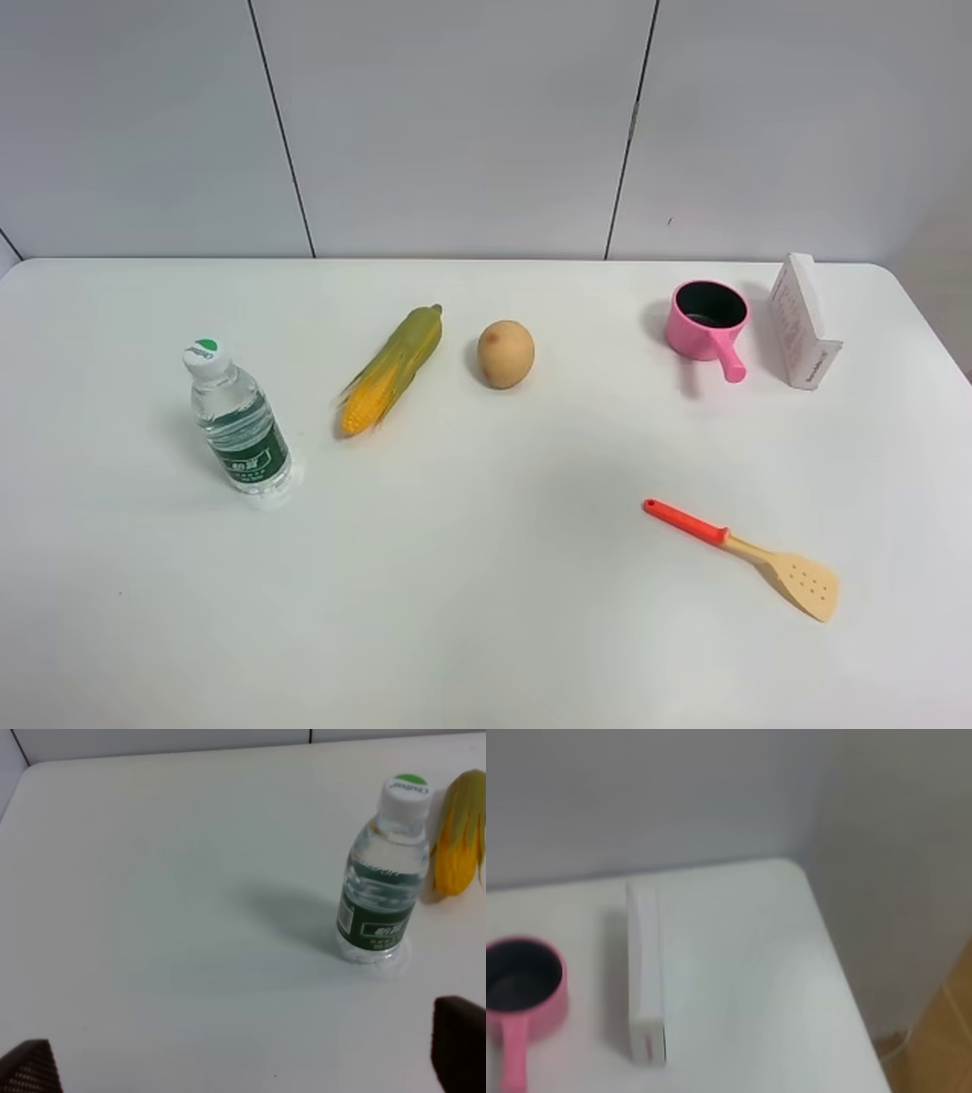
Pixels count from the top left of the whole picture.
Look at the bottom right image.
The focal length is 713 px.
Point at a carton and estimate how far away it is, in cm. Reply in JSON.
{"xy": [644, 976], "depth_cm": 58.5}
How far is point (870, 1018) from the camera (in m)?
1.294
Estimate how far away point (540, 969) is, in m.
0.649
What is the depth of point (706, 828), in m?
0.721
